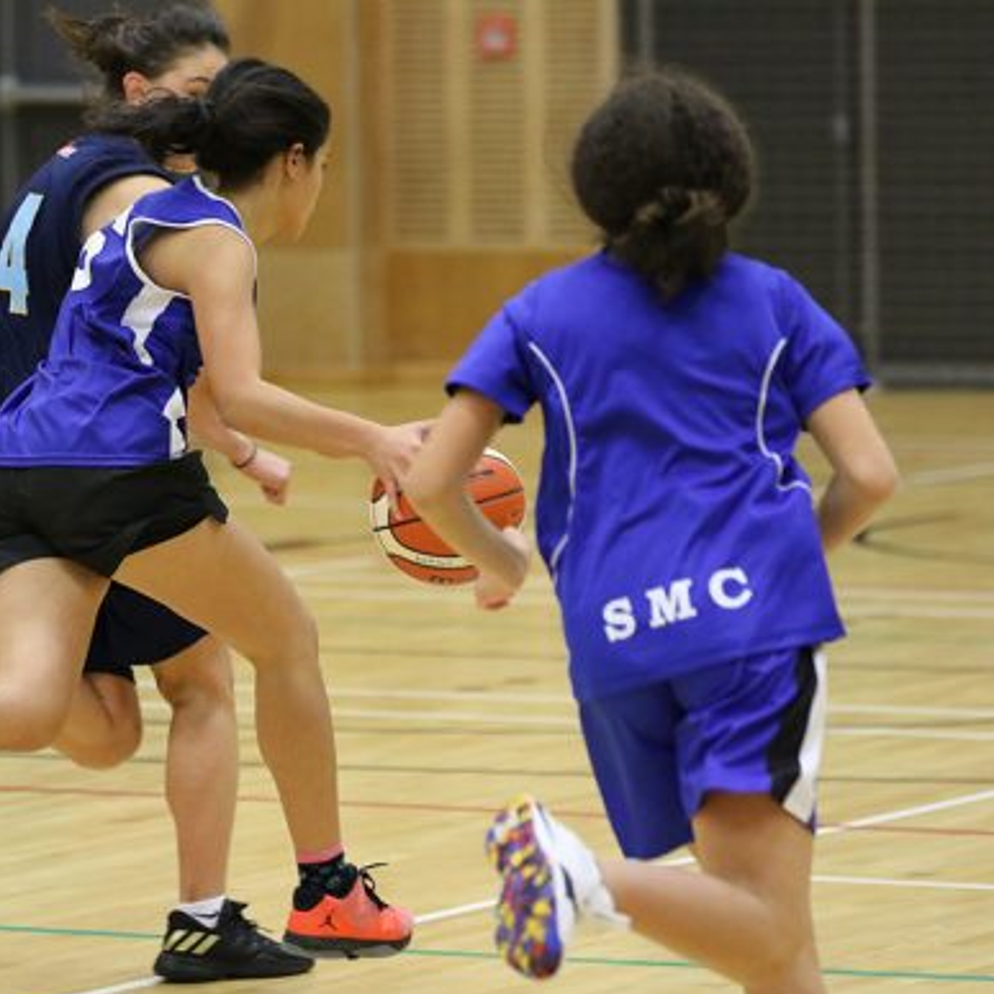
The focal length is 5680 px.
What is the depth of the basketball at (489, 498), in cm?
941.2
